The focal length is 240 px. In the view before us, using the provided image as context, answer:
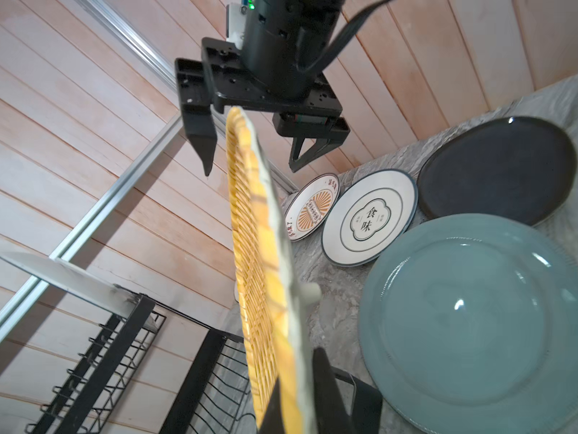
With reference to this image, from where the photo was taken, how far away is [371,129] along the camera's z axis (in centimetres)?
58.4

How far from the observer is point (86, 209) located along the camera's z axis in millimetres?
578

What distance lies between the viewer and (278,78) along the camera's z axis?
0.556 feet

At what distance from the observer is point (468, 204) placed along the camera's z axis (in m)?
0.304

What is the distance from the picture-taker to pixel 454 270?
0.888 ft

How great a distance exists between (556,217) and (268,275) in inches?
12.97

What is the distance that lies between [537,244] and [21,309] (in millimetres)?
771

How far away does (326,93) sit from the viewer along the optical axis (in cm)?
20.4

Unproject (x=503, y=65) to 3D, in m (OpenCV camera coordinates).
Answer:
(0.358, -0.235, 0.388)

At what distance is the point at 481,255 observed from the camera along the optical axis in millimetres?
256

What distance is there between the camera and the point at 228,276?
0.722 m

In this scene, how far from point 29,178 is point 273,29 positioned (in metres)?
0.650

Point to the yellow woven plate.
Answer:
[261, 263]

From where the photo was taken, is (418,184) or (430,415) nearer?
(430,415)

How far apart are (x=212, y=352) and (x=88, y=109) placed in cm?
59.7

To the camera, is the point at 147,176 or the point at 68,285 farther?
the point at 147,176

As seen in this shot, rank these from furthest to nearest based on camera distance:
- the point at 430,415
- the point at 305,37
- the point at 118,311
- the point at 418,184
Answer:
the point at 418,184
the point at 118,311
the point at 430,415
the point at 305,37

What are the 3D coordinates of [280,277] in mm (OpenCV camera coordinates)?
(-2, 16, 67)
